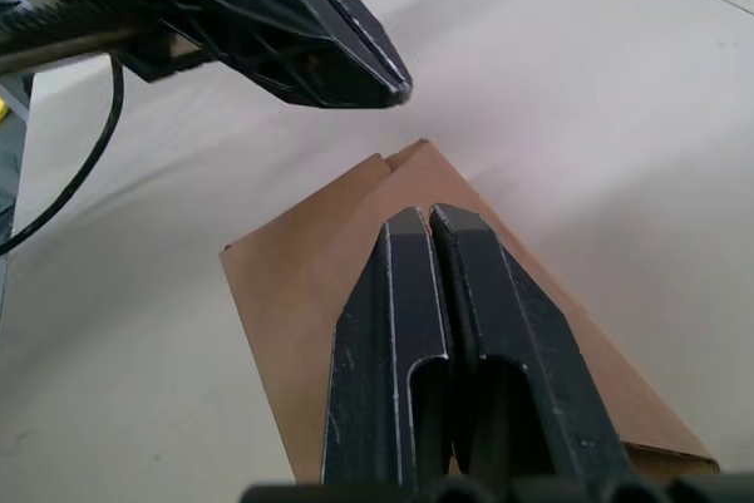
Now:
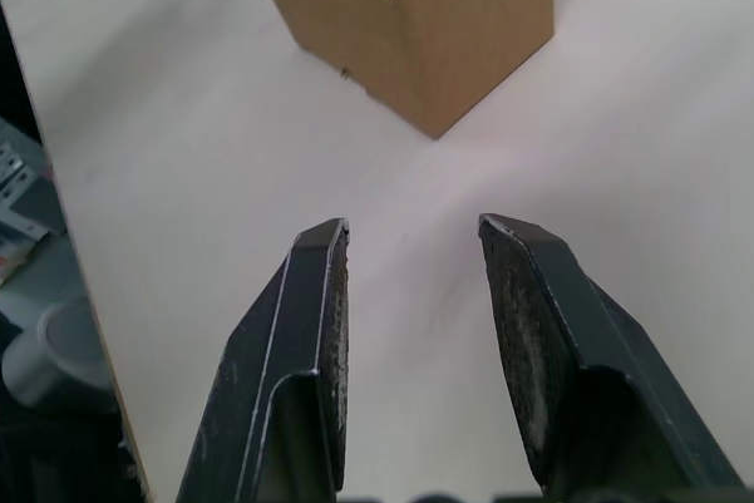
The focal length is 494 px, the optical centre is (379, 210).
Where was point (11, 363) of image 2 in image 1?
out of view
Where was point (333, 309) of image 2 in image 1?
on the gripper
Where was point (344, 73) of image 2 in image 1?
hidden
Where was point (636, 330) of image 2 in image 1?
on the gripper
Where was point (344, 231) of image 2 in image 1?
on the gripper
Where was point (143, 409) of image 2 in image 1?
out of view
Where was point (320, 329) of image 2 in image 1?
on the gripper
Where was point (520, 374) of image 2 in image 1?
on the gripper
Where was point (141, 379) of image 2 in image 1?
out of view
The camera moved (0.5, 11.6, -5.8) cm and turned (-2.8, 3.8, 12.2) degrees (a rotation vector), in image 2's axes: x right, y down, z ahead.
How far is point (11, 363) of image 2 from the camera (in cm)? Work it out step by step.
Same point in image 1: out of view, so can't triangulate
Depth ~ 32.6 cm
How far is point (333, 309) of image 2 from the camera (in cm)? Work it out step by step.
Same point in image 1: it moves with the camera, so can't triangulate
Depth ~ 6.8 cm
